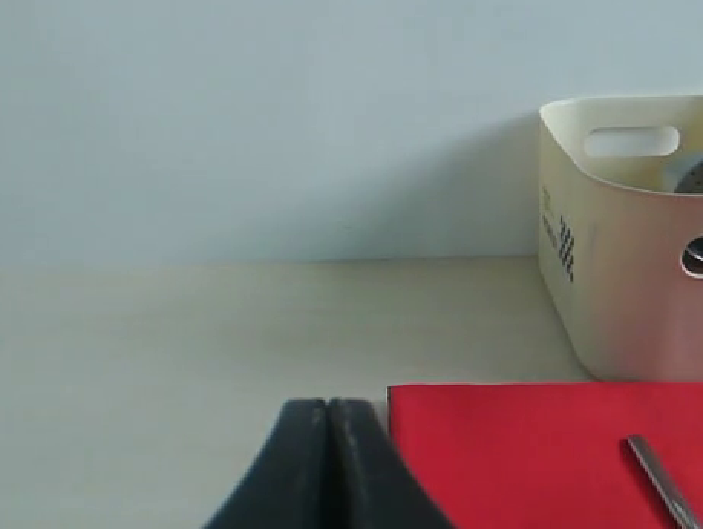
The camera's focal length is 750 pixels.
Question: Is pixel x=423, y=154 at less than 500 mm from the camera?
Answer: no

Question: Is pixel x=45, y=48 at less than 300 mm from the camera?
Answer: no

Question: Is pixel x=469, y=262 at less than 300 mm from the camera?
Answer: no

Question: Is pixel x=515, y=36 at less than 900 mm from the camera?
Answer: yes

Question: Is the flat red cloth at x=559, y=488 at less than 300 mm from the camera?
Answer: no

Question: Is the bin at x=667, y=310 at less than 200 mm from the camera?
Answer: no

